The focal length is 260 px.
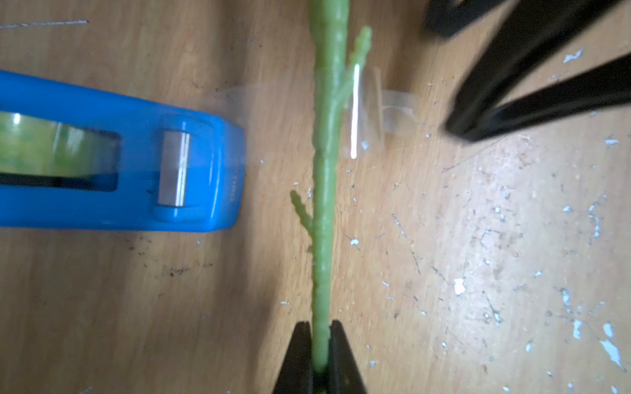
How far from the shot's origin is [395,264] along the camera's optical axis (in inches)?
5.25

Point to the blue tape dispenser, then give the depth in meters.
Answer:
[97, 156], 0.096 meters

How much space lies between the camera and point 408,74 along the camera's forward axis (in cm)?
13.0

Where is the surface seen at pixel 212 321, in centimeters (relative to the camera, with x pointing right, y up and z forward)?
(-5.4, -6.0, 13.5)

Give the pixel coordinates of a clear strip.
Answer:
[371, 116]

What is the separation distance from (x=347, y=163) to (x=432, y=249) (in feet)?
0.196

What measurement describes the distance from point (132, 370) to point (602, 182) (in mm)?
259

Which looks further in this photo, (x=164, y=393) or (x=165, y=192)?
(x=164, y=393)

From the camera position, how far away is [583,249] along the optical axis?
13.2 cm

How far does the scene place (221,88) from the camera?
131 mm

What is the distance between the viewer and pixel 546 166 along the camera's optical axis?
0.131 m

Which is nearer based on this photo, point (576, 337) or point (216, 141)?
point (216, 141)

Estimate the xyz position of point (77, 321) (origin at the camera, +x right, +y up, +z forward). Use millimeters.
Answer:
(-125, -61, 137)

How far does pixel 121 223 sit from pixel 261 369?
0.095 metres

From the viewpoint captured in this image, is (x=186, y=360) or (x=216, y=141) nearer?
(x=216, y=141)

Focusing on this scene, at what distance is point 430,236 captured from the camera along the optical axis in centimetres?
13.3

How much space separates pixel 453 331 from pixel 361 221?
0.232ft

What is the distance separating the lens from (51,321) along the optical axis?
0.137 meters

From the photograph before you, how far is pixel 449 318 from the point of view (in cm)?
13.4
